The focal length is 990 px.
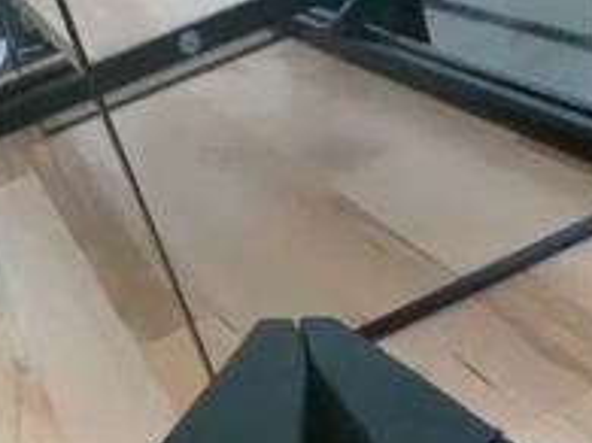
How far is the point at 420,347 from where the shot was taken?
38.6 cm

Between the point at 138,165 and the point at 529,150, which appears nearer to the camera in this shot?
the point at 529,150

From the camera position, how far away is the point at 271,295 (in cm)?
44.5

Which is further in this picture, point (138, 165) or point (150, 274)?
point (138, 165)

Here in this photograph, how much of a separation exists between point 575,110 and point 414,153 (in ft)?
0.279

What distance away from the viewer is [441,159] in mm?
521

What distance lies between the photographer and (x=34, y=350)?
45.5 cm

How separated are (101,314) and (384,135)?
195mm

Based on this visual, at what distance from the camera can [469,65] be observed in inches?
22.85

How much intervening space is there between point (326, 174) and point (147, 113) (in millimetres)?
213

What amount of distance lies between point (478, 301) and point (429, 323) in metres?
0.022

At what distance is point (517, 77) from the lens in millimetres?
541

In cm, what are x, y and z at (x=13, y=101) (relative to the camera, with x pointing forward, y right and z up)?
(76.2, -22.5, 9.5)

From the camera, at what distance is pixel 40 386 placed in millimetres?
428

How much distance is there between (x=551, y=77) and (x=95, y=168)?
0.287 meters

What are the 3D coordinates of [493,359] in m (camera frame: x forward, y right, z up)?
(0.368, 0.070, -0.050)

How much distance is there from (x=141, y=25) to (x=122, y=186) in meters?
0.256

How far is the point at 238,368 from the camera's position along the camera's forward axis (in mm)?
91

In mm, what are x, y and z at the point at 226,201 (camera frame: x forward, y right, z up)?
(542, -40, 11)

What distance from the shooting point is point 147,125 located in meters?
0.677
